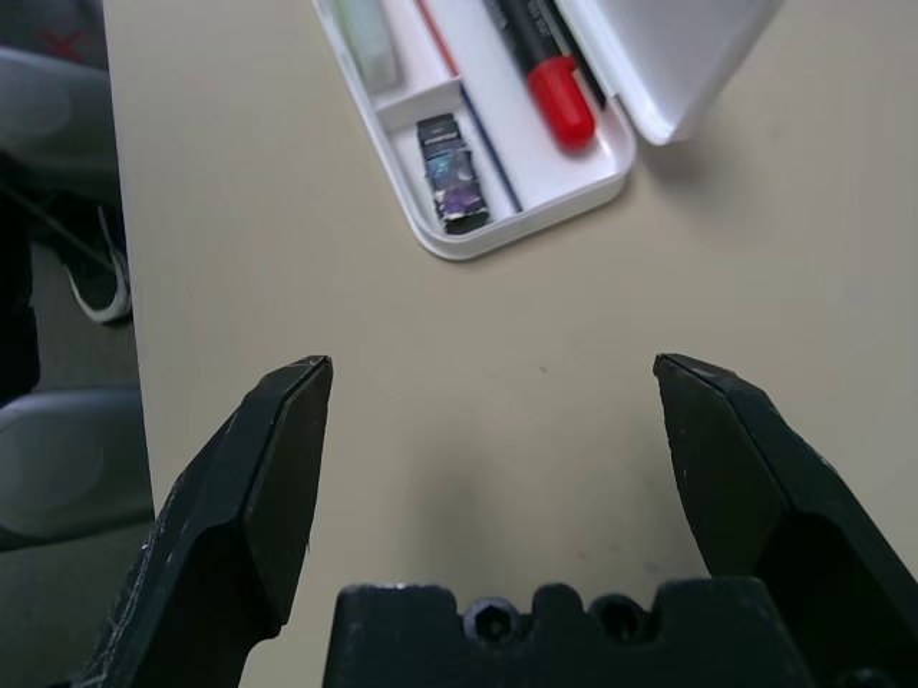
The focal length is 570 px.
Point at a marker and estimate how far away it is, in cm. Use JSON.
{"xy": [521, 22], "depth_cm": 21.9}
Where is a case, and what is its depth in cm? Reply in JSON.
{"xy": [661, 56], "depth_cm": 18.8}
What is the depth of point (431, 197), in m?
0.22
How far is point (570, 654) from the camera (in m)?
0.06
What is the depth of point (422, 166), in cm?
22.0
